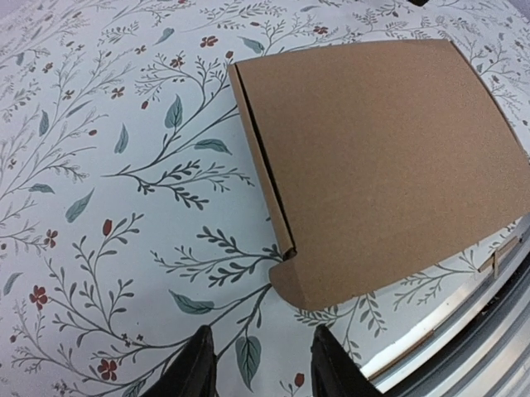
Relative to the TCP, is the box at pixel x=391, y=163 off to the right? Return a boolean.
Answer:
True
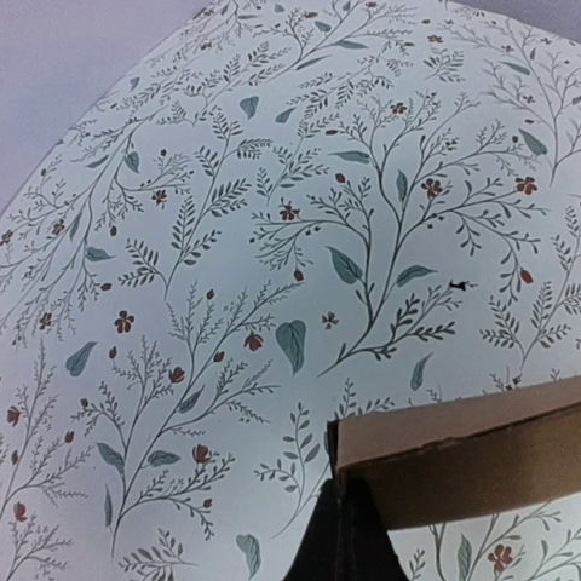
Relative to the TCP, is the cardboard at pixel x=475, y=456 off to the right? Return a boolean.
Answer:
True
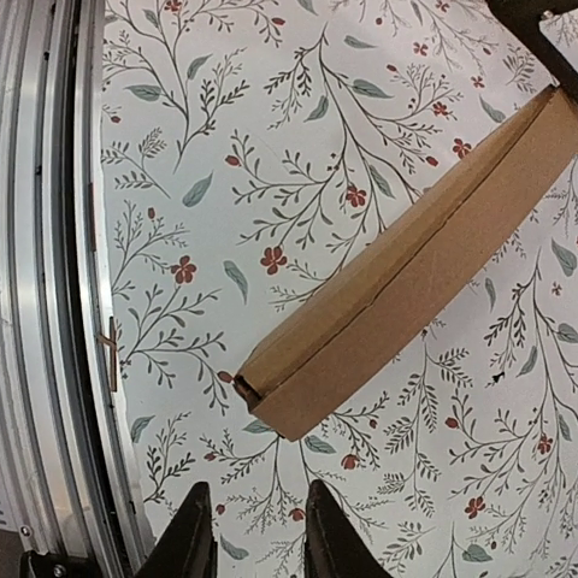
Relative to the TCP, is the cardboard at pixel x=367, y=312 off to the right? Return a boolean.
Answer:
True
